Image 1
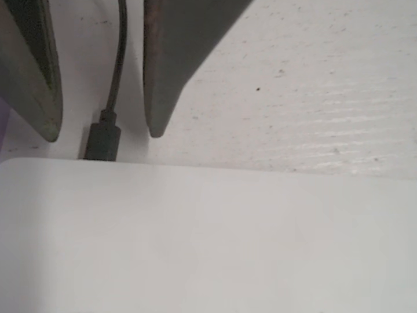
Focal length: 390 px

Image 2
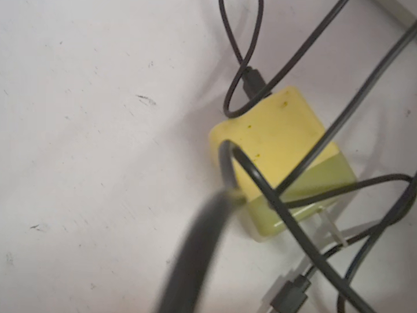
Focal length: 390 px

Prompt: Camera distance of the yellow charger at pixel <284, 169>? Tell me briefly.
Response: 16.1 cm, roughly.

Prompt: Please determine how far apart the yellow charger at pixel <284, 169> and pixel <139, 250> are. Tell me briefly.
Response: Approximately 6.7 cm.

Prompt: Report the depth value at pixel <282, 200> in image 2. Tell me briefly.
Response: It's about 15.9 cm away.

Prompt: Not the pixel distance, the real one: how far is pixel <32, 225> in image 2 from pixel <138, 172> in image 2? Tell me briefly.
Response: They're about 5.3 cm apart.

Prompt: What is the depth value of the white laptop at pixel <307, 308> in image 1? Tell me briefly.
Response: Looks like 10.8 cm.

